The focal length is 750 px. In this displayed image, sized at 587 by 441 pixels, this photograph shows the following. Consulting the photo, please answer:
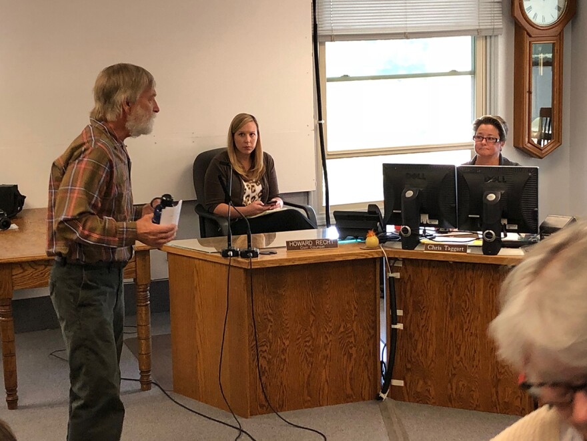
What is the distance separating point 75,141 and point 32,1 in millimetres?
2363

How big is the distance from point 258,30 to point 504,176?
2320mm

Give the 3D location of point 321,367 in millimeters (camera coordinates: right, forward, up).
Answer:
(122, 3221, -633)

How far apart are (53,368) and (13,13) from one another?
206cm

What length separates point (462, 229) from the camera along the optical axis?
10.6 feet

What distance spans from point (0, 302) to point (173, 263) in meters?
0.75

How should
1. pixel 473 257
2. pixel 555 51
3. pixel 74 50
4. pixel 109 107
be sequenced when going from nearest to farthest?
1. pixel 109 107
2. pixel 473 257
3. pixel 74 50
4. pixel 555 51

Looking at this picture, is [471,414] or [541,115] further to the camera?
[541,115]

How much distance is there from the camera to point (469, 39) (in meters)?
5.57

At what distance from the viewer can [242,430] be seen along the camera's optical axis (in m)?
3.02

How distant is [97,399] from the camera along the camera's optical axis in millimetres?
2455

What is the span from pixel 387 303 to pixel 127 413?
123 centimetres

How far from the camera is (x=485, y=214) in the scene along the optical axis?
3074 millimetres

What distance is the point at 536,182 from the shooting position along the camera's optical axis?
3.06m

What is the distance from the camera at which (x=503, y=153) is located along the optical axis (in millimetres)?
5559

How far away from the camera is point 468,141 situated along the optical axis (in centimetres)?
566

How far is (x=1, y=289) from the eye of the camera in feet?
10.4

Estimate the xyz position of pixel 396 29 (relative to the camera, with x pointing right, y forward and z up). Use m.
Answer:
(0.73, 5.25, 1.34)

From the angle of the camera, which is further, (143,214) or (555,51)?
(555,51)

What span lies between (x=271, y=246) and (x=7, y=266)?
1.12m

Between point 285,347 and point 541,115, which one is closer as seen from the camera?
point 285,347

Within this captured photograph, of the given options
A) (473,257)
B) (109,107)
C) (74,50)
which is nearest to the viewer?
(109,107)

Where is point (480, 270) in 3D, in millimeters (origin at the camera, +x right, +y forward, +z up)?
(771, 3072, -205)
